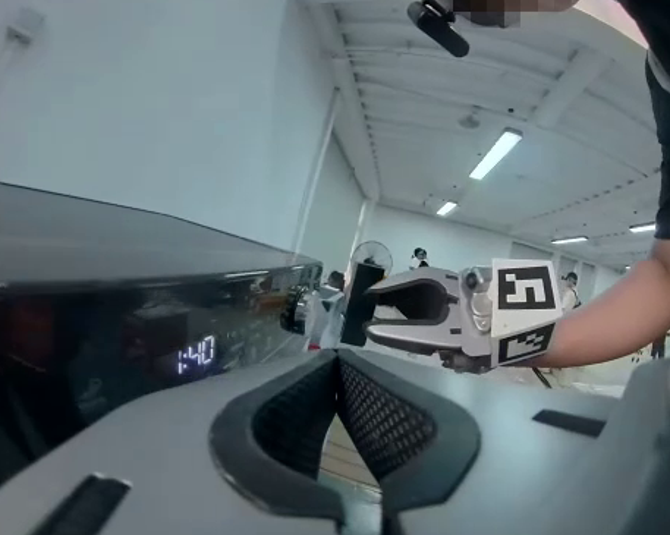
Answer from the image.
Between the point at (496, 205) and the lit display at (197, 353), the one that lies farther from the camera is the point at (496, 205).
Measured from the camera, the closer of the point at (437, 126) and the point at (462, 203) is the point at (437, 126).
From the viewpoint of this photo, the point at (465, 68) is 4.2 feet away.
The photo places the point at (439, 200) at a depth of 15.7 feet.
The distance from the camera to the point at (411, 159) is 11.1 feet.
